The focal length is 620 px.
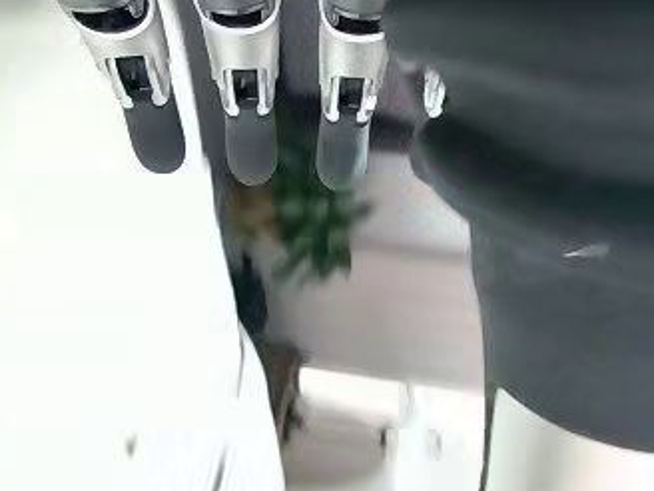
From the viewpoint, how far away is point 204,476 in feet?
3.411

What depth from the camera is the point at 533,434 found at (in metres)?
0.116

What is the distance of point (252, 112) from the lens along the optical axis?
158mm

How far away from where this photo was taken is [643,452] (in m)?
0.109

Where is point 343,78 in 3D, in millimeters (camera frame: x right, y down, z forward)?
(4, -38, 148)

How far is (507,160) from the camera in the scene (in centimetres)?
6.8

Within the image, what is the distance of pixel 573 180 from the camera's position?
63 mm

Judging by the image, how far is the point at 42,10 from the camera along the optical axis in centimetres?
61.1

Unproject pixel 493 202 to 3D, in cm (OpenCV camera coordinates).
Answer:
(1.8, -0.4, 7.0)

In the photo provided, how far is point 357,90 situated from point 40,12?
572 mm

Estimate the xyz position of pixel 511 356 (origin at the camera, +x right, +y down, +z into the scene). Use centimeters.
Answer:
(3.0, 1.8, 10.1)

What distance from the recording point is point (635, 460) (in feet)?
0.364

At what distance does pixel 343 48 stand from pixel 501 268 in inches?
2.99

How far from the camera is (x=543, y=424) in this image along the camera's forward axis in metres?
0.115

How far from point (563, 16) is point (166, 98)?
11.3cm
